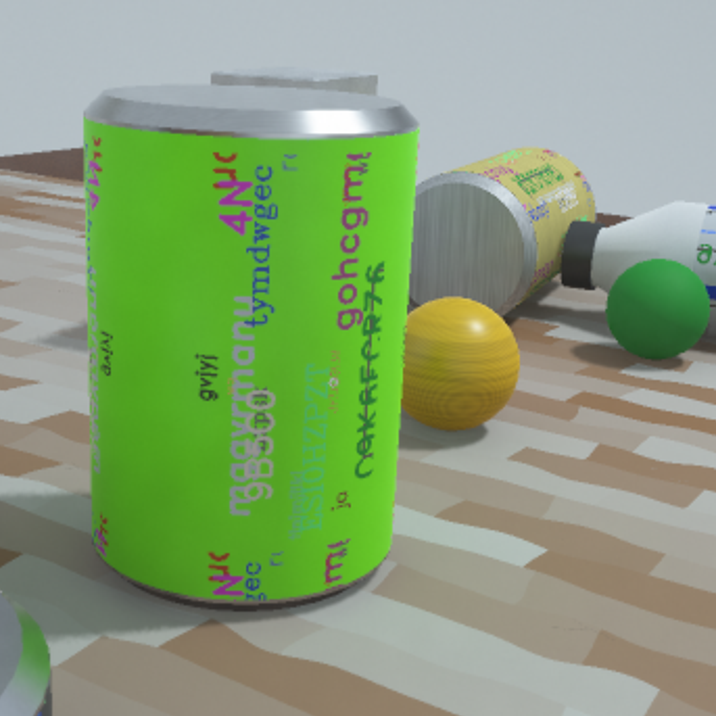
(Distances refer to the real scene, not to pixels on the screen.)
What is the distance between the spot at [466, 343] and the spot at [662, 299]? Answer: Roughly 12.7 centimetres.
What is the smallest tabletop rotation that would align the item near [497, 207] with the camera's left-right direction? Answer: Roughly 67 deg.
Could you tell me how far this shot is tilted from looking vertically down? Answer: Roughly 74 deg.
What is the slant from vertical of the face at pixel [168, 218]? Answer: Roughly 0 deg.
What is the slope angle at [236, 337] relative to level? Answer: Roughly 90 deg.
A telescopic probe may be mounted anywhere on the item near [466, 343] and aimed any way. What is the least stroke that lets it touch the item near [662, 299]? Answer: Roughly 8.9 centimetres.
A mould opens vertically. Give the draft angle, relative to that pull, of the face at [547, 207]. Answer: Roughly 31 deg.
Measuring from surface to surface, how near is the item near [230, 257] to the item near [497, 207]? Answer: Roughly 19.5 centimetres.
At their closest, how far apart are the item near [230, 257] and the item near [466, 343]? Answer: Roughly 5.6 centimetres.
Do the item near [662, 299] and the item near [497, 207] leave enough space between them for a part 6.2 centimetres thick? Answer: Nope.
